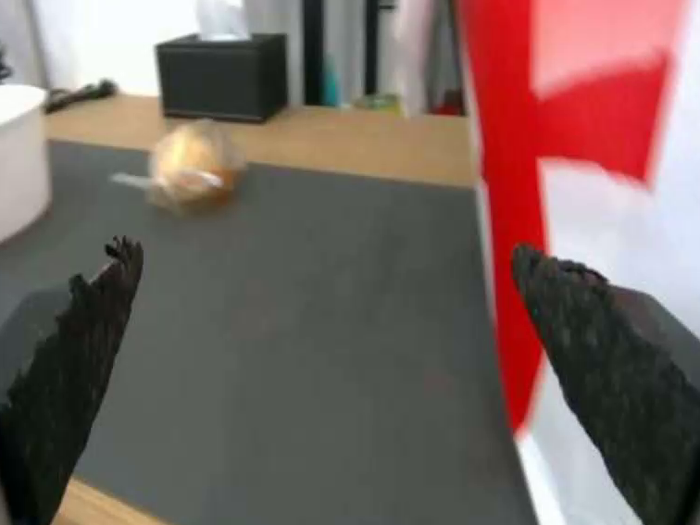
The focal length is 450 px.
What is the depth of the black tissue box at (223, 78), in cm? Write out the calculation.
Real span ≈ 22.8 cm
Edge pixels: (159, 80), (287, 78)
Span in the image = √((287 − 159)² + (80 − 78)²) = 128 px
Distance = focal length × real span ÷ span in the image = 450 × 22.8 ÷ 128 = 80.2 cm
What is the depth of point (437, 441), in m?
0.265
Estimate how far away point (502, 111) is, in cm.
20.4
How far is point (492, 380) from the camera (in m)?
0.296
